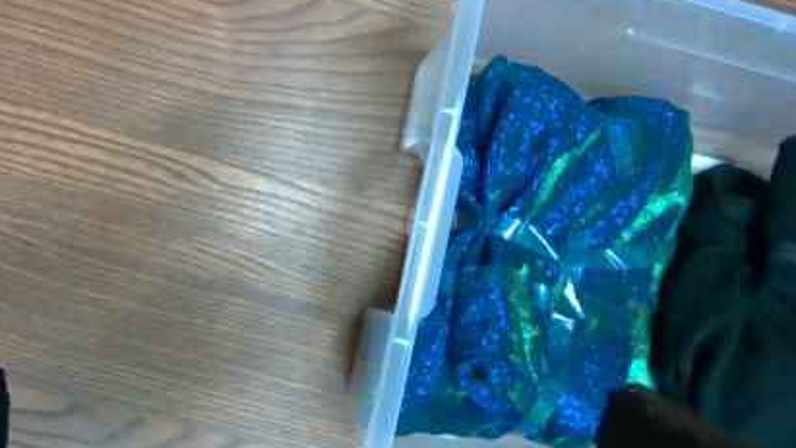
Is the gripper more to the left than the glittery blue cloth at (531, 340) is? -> Yes
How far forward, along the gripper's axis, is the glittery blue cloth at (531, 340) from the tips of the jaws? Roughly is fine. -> About 7 inches
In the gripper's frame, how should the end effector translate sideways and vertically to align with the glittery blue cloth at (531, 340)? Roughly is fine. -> 5 inches to the right, 6 inches down
